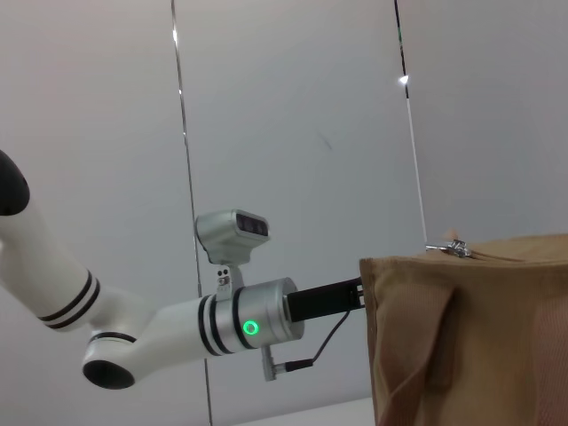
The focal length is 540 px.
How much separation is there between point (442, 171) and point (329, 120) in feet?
0.703

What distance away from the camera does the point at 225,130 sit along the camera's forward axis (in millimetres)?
866

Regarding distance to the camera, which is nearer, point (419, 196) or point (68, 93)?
point (68, 93)

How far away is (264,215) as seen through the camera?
87.0cm

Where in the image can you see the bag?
[470, 337]

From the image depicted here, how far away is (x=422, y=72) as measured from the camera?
3.140 feet

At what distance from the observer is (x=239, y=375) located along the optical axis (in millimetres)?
837

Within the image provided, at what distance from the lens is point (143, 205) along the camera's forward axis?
2.676 ft

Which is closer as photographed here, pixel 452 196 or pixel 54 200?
pixel 54 200

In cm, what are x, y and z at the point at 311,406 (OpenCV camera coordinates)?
(3.4, 30.8, 86.6)

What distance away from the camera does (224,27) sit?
2.892ft

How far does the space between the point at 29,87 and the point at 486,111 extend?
27.54 inches

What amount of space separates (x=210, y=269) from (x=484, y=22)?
58.9 cm

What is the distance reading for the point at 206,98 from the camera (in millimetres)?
862

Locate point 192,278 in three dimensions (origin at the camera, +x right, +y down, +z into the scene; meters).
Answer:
(-0.151, 0.099, 0.827)

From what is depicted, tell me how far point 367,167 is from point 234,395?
1.423 feet

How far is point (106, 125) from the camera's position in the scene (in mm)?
812
